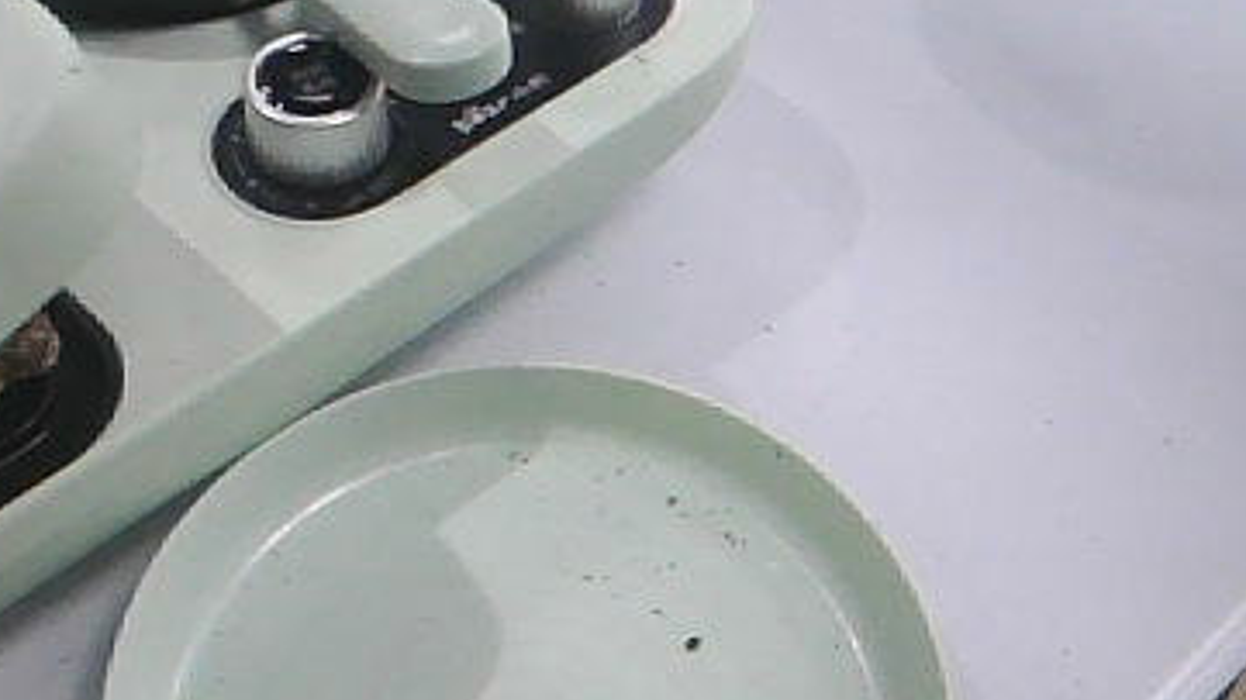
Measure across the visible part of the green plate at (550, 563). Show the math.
Actual size ≈ 18.2 cm
Edges: (114, 648), (939, 668)
Size in pixels = √((939 − 114)² + (668 − 648)²) = 825 px
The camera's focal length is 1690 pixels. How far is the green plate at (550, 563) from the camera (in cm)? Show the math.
Distance = focal length × actual size ÷ size in pixels = 1690 × 18.2 ÷ 825 = 37.3 cm
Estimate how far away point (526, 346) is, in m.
0.448
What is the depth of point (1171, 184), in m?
0.491
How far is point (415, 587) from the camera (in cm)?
39.9
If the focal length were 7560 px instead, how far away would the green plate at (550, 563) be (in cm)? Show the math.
Distance = focal length × actual size ÷ size in pixels = 7560 × 18.2 ÷ 825 = 166.8 cm
